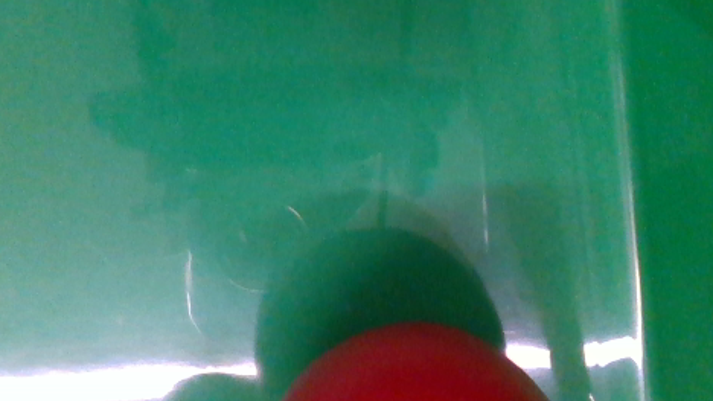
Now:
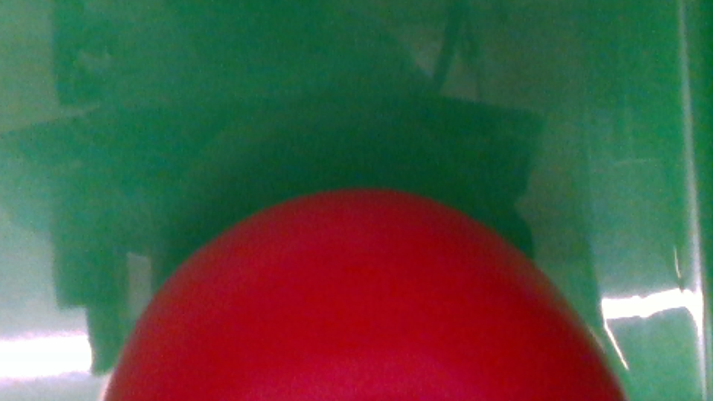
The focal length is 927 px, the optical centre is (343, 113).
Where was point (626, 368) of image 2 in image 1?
out of view
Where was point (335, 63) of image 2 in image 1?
[398, 230]
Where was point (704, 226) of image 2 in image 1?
[643, 336]
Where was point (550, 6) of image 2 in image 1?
[538, 193]
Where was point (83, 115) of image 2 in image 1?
[236, 264]
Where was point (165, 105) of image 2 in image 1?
[288, 258]
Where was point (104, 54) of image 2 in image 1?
[251, 226]
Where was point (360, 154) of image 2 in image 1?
[413, 288]
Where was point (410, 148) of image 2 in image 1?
[446, 284]
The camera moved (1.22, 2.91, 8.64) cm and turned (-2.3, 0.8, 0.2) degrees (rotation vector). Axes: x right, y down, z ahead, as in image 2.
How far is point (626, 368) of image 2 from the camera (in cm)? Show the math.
Match in image 1: out of view, so can't triangulate
Depth: about 17.5 cm
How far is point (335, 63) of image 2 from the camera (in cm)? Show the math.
Match in image 1: (398, 230)
Lens distortion: small
With the camera's turn undone = (398, 230) rotated by (2.3, -0.8, -0.2) degrees = (385, 192)
Disparity in y = 192 - 63 = 129 px
Pixels from centre = 192 - 113 = 79 px
Depth = (focal length * move down - pixels from centre * move ahead) / disparity = (927 * 2.91 - 79 * 8.64) / 129 = (2697.57 - 682.56) / 129 = 2015.01 / 129 = 15.6 cm
